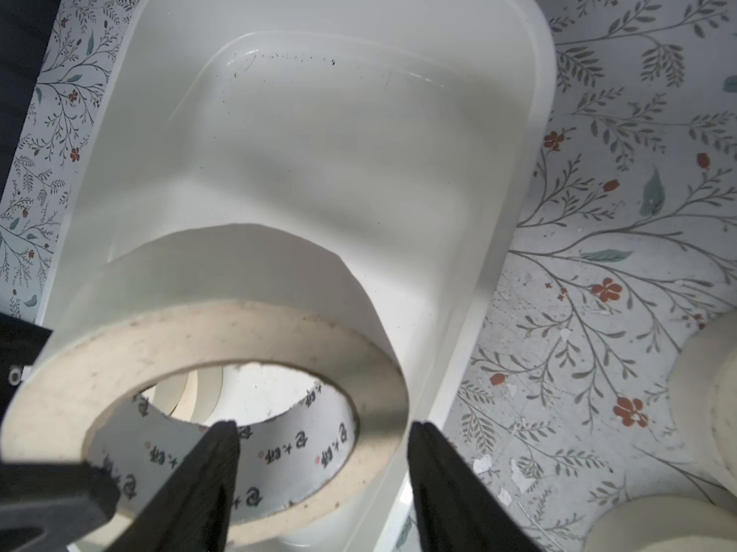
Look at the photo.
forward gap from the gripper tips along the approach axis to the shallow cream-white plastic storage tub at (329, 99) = 275 mm
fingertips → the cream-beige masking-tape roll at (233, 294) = 49 mm
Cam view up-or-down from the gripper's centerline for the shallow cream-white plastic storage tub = up
